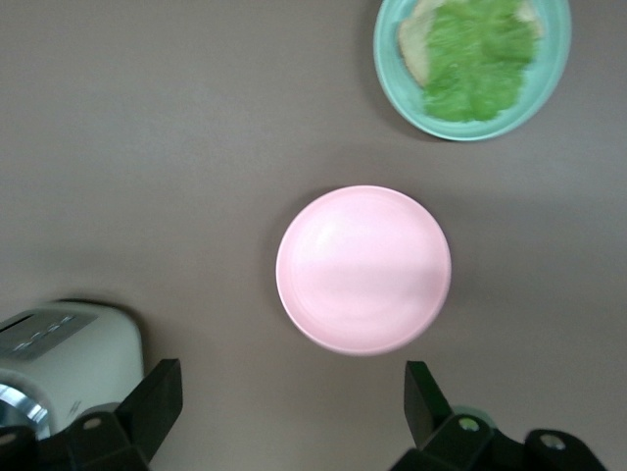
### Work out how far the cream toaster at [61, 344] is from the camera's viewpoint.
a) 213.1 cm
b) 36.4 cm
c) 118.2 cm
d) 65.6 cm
b

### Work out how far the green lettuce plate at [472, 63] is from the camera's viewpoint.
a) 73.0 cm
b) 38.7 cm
b

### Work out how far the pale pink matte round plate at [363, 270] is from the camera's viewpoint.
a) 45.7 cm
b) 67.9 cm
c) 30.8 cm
a

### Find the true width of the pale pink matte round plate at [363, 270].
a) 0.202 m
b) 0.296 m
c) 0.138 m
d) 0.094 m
a

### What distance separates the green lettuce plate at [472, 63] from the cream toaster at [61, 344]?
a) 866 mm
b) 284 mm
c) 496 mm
c

